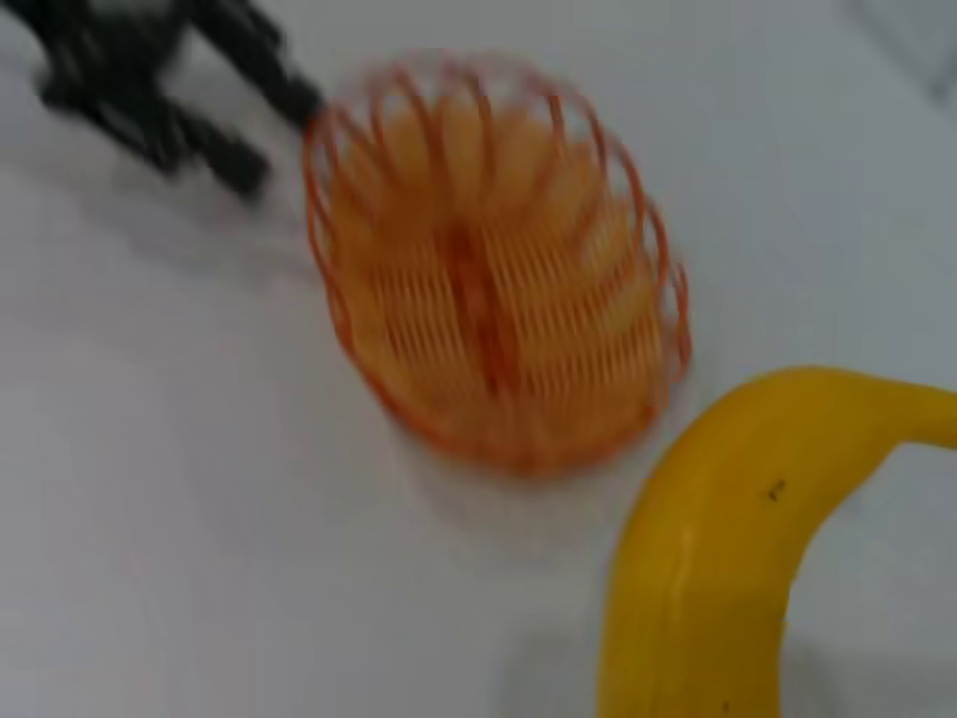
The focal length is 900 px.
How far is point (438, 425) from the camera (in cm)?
31.2
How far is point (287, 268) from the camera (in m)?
0.35
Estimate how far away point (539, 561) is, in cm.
29.8
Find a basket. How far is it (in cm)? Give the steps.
Pixel: (506, 290)
Edge pixels: (335, 326), (648, 199)
Span in the image = √((648 - 335)² + (326 - 199)²) = 338 px
True span ≈ 14.1 cm
Distance = focal length · true span / span in the image = 900 · 14.1 / 338 = 37.5 cm
